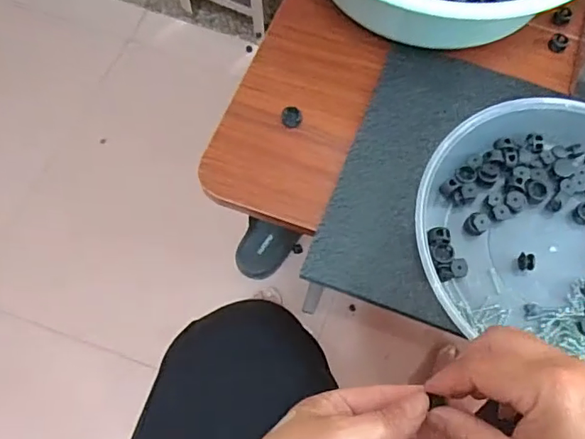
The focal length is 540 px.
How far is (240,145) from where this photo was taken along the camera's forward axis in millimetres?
479

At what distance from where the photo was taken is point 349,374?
2.976 feet

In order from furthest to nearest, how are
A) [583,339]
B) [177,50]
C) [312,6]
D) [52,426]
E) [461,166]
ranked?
1. [177,50]
2. [52,426]
3. [312,6]
4. [461,166]
5. [583,339]

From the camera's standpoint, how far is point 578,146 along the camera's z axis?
0.450 m

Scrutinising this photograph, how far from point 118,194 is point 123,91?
0.278 metres

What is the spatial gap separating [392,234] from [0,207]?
3.054ft

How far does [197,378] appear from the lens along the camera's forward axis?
1.396 feet

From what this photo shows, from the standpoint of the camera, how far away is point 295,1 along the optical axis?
0.551 m

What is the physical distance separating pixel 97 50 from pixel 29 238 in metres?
0.554

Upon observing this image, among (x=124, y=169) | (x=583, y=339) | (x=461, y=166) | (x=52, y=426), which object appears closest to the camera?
(x=583, y=339)

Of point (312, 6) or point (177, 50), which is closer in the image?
point (312, 6)

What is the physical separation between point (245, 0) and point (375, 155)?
3.164ft

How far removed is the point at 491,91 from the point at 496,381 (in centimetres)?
31.1

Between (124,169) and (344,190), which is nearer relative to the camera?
(344,190)

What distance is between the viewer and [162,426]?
0.409 meters

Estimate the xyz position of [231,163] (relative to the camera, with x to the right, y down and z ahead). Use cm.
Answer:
(-5.1, -4.8, 47.0)

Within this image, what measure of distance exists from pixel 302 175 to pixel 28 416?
0.673 metres

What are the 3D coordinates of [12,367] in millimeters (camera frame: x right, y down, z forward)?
(-429, 228, 872)

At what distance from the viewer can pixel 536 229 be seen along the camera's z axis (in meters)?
0.425

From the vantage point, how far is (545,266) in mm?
408

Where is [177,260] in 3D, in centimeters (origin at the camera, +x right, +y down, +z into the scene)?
(-27.1, 9.7, 131.6)

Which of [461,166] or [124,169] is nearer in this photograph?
[461,166]

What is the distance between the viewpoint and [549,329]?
384 mm
